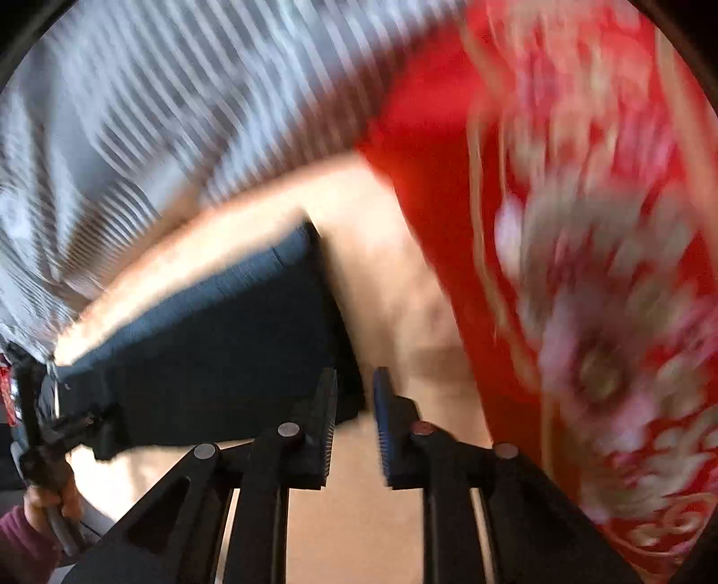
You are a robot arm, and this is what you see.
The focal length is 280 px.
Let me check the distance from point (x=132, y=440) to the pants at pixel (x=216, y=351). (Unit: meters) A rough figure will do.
0.24 meters.
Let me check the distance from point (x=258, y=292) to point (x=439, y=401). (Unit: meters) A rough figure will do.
0.17 meters.
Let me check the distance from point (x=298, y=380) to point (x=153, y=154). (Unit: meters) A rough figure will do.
0.23 meters.
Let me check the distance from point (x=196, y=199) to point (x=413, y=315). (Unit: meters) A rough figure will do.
0.22 meters.
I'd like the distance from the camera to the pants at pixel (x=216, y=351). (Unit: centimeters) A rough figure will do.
24 centimeters.
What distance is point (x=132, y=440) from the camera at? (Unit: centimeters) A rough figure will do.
26 centimeters.
